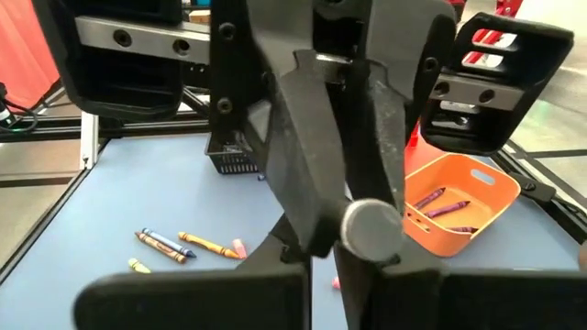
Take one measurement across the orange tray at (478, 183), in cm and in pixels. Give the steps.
True size: about 11.5 cm
Edges: (422, 168), (484, 229)
Apparent size = sqrt((484 - 422)^2 + (229 - 168)^2) = 87 px
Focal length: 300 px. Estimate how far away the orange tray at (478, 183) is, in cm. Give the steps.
Distance from the camera = focal length * true size / apparent size = 300 * 11.5 / 87 = 39.7 cm
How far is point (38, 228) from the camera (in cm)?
41.9
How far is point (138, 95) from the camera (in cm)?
12.1
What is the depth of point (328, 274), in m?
0.352
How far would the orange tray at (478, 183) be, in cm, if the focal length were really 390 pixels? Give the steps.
Distance from the camera = focal length * true size / apparent size = 390 * 11.5 / 87 = 51.6 cm
